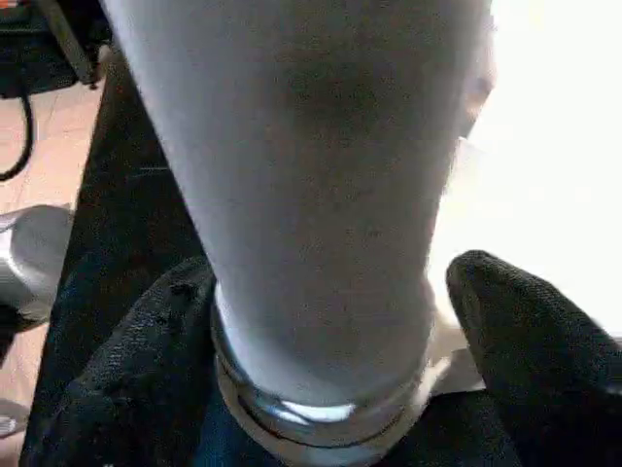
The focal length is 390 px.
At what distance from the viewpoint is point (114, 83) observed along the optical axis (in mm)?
251

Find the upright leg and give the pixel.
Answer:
(311, 195)

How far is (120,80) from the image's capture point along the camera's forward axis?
0.25 meters
